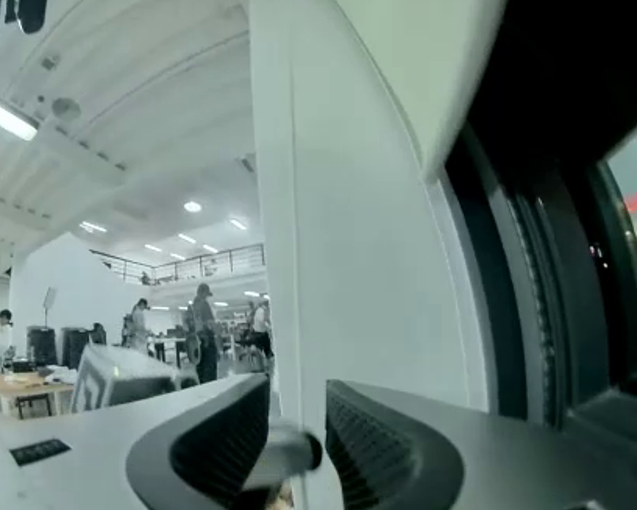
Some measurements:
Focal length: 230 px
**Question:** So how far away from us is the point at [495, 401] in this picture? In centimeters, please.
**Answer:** That's 19 cm.

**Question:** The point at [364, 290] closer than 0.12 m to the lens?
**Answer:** no

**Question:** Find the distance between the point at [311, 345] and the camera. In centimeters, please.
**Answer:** The depth is 26 cm.

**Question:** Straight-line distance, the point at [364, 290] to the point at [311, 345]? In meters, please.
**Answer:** Roughly 0.09 m in a straight line.

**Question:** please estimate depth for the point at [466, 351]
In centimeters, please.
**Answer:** I'd estimate 22 cm.

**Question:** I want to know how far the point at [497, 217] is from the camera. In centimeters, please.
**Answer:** Looks like 22 cm.

